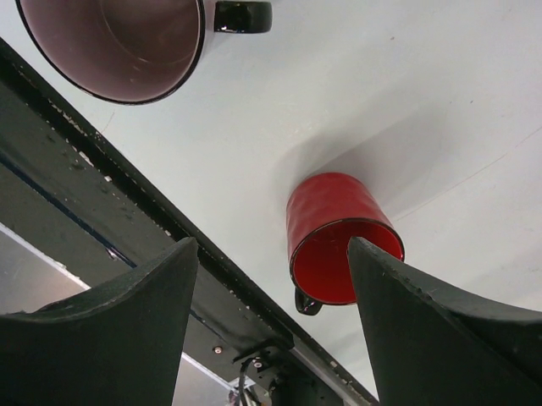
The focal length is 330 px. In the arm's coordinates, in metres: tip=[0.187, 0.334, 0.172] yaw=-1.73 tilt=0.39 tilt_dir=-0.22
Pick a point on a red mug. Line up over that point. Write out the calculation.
Red mug: at (332, 209)
Where the gripper would land: (269, 138)
Gap right in the picture ≈ 0.045 m
Gap up in the picture ≈ -0.034 m
Picture right, in the arm's axes = (cos(yaw), sin(yaw)) = (cos(-1.73), sin(-1.73)) = (-0.159, -0.987)
Picture up, in the arm's axes = (-sin(yaw), cos(yaw)) = (0.987, -0.159)
Move = gap right × picture right + gap up × picture up = 0.045 × (-0.159, -0.987) + (-0.034) × (0.987, -0.159) = (-0.041, -0.039) m
Target = tip + move = (0.187, 0.334) + (-0.041, -0.039) = (0.146, 0.295) m
Distance to move = √((-0.041)² + (-0.039)²) = 0.057 m
Lined up to begin with (within 0.02 m)? 0.057 ≥ 0.02, so no
